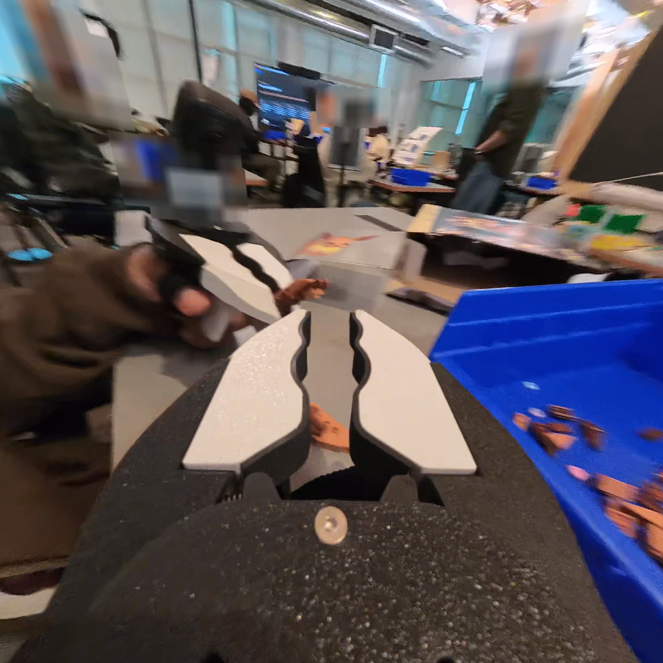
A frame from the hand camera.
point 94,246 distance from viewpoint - 242 mm.
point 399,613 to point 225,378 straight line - 68 mm.
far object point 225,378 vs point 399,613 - Point 225,378.
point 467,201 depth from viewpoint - 2095 mm.
